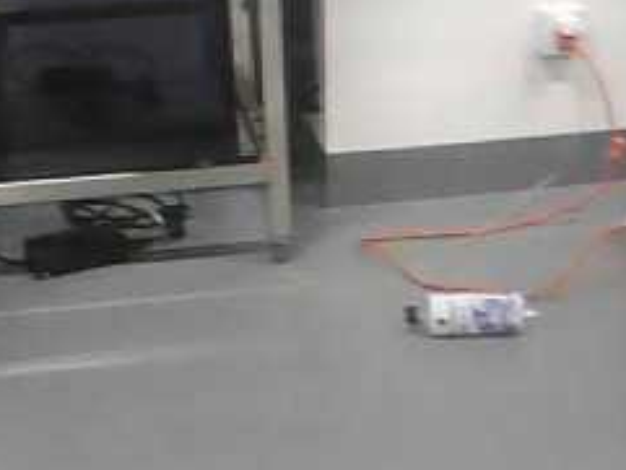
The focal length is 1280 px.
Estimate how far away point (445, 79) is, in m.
2.412
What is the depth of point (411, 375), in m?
1.931
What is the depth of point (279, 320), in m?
2.052
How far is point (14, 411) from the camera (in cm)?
186.2
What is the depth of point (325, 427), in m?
1.827
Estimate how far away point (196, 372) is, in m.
1.928
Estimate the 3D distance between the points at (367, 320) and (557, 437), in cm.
45.0
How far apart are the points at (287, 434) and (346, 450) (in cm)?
9.9
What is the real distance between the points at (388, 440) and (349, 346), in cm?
27.8
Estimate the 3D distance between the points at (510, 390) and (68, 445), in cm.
64.2
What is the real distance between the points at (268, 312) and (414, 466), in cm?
47.4
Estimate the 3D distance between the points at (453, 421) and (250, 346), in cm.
36.2
